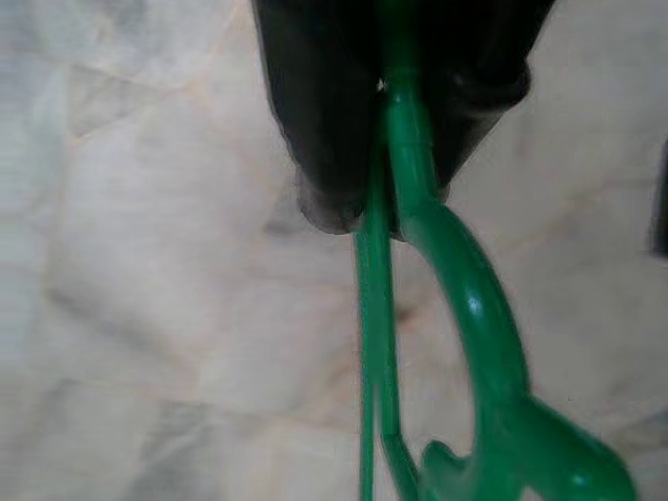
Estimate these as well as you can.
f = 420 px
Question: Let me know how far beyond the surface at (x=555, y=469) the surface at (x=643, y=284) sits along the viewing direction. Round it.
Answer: 76 centimeters.

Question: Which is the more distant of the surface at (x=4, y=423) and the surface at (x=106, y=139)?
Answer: The surface at (x=4, y=423).

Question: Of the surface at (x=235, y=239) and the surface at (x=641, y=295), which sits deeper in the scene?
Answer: The surface at (x=641, y=295).

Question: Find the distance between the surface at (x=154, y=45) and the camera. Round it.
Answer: 58 centimeters.

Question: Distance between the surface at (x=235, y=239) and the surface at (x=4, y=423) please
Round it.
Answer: 54 centimeters.

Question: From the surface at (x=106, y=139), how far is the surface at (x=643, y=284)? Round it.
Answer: 99 centimeters.

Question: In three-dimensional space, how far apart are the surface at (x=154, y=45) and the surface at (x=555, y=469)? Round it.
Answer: 68 centimeters.

